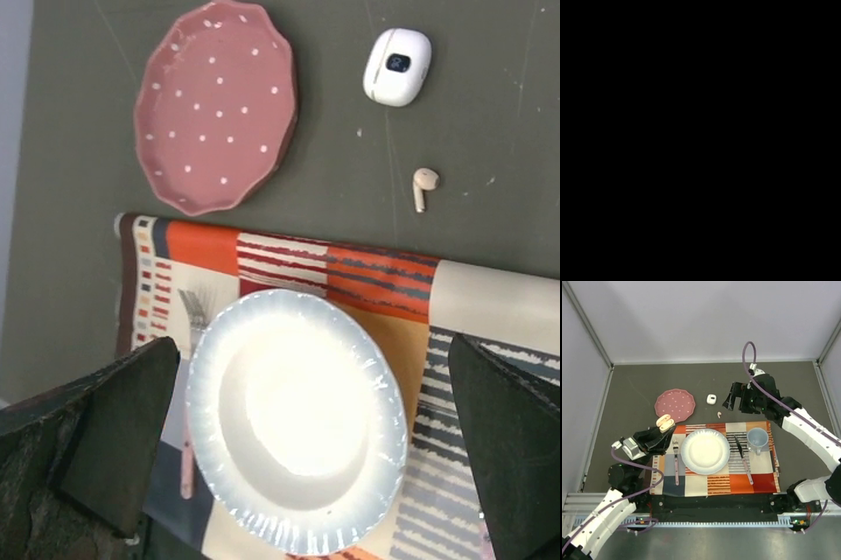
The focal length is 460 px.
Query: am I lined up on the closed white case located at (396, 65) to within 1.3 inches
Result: No
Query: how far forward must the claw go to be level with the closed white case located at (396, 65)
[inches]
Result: 9.9
